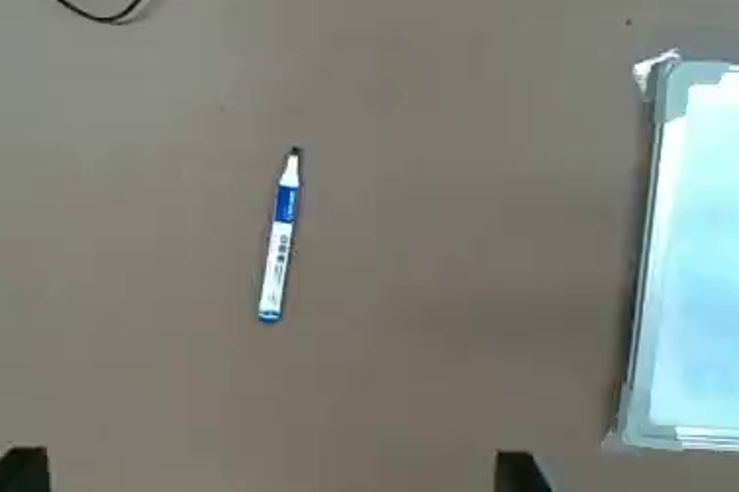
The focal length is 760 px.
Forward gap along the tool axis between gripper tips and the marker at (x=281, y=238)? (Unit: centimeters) 42.4 cm.
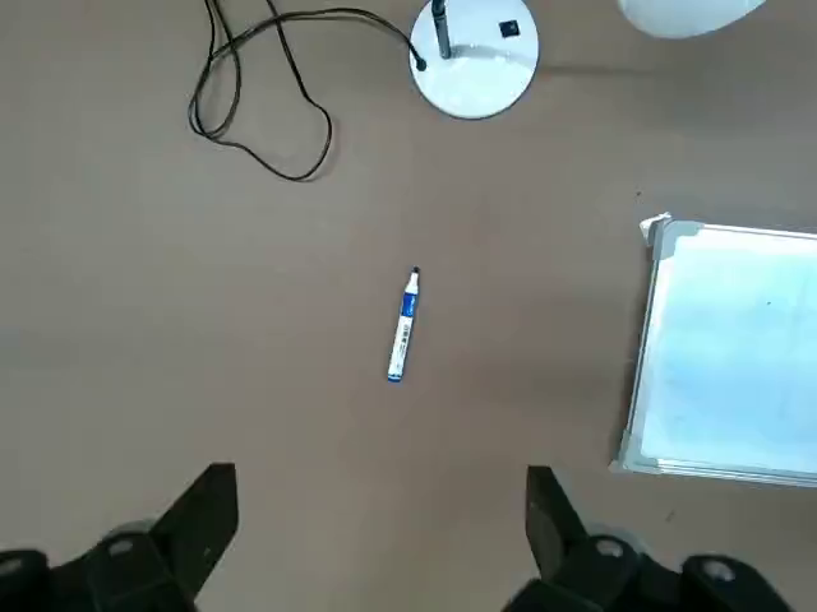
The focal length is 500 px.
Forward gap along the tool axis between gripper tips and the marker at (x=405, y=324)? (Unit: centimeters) 41.9 cm.
